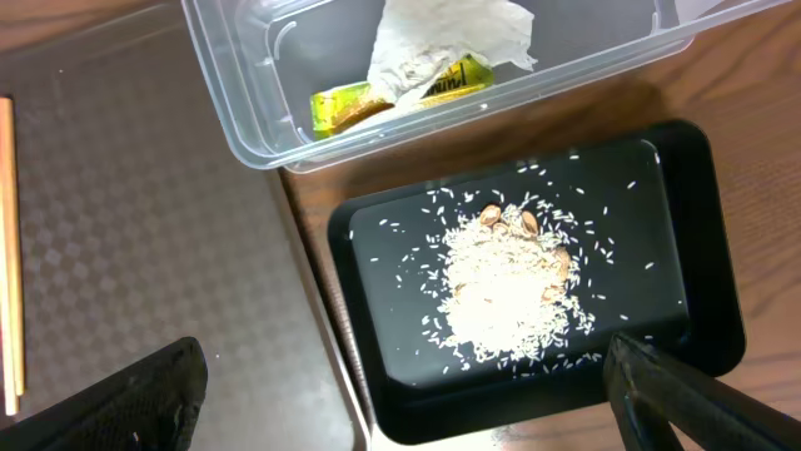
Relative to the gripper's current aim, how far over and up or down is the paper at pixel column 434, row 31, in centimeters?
Roughly 2.5 centimeters right and 7.6 centimeters up.
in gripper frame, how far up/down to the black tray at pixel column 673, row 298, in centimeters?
It's 11.9 centimeters down.
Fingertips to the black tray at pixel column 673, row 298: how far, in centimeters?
About 32.3 centimeters straight-line.
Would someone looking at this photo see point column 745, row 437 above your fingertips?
No.
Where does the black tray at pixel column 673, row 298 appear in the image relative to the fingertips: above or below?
In the image, the black tray at pixel column 673, row 298 is above the fingertips.
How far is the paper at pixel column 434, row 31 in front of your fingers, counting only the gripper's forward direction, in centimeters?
It's 24.3 centimeters.
